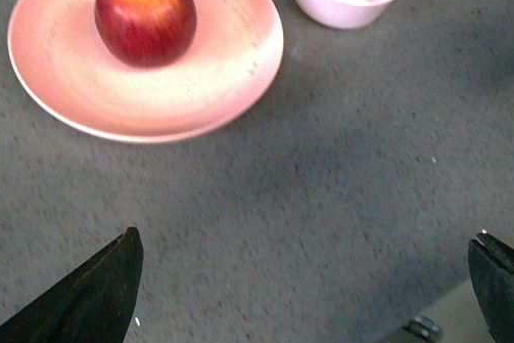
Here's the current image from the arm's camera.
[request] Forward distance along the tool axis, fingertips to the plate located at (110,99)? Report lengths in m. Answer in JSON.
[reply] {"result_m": 0.234}
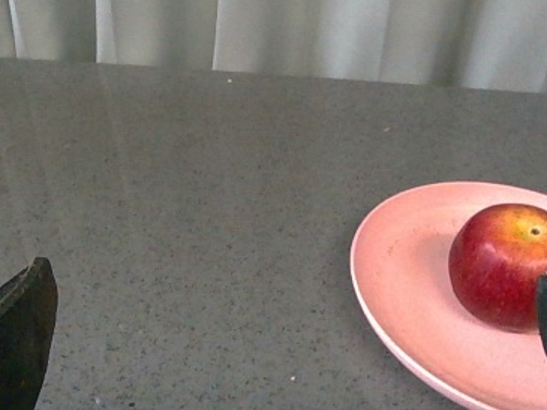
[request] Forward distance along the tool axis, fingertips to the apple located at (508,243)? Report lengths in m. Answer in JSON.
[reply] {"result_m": 0.213}
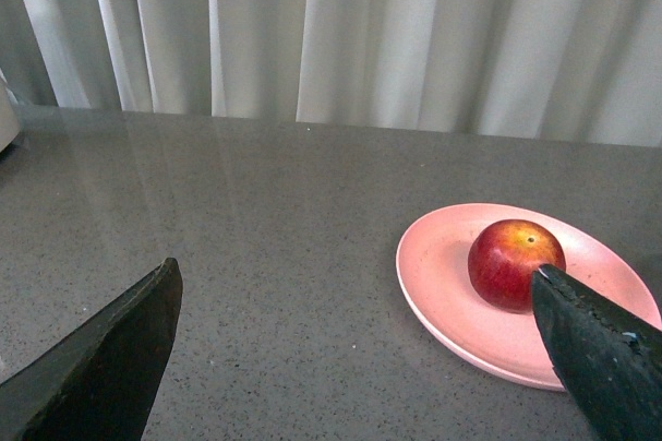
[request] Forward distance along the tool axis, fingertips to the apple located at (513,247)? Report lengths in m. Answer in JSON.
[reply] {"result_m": 0.212}
